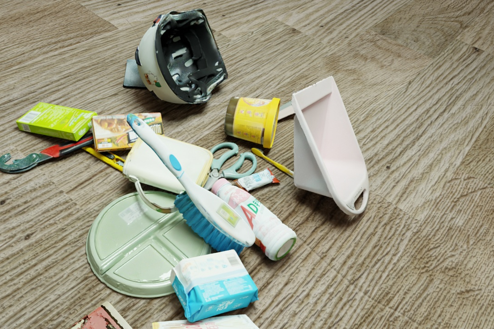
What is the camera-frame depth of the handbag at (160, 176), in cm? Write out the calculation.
Edges: (125, 159), (205, 184)
Physical span across the view ≈ 16.7 cm
Span in pixels = √((205 − 125)² + (184 − 159)²) = 84 px
Focal length ≈ 420 px
Distance = focal length × physical span / span in pixels = 420 × 16.7 / 84 = 83.5 cm
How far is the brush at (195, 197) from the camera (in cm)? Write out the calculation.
Edges: (127, 120), (252, 244)
Physical span across the view ≈ 30.9 cm
Span in pixels = √((252 − 127)² + (244 − 120)²) = 176 px
Distance = focal length × physical span / span in pixels = 420 × 30.9 / 176 = 73.7 cm
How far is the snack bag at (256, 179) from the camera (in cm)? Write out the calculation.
Edges: (236, 185), (274, 175)
Physical span across the view ≈ 8.4 cm
Span in pixels = √((274 − 236)² + (185 − 175)²) = 39 px
Distance = focal length × physical span / span in pixels = 420 × 8.4 / 39 = 90.5 cm
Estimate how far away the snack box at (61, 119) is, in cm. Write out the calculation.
Edges: (23, 115), (91, 127)
Physical span across the view ≈ 15.4 cm
Span in pixels = √((91 − 23)² + (127 − 115)²) = 69 px
Distance = focal length × physical span / span in pixels = 420 × 15.4 / 69 = 93.7 cm
